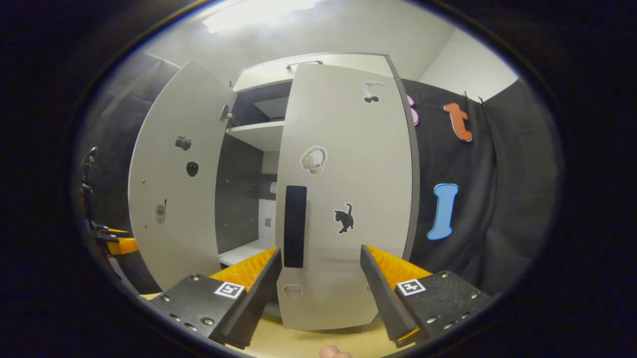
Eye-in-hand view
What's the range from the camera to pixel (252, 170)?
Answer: Approximately 59.9 centimetres.
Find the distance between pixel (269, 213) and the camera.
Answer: It's 65.7 centimetres away.
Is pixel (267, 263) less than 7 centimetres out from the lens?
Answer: Nope
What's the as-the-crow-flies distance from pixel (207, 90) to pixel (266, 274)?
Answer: It's about 47.9 centimetres.
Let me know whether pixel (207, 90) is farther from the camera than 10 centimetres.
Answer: Yep
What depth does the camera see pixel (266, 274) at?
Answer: About 9.8 centimetres.
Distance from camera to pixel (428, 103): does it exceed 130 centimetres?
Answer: Nope
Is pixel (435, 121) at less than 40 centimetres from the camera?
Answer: Nope
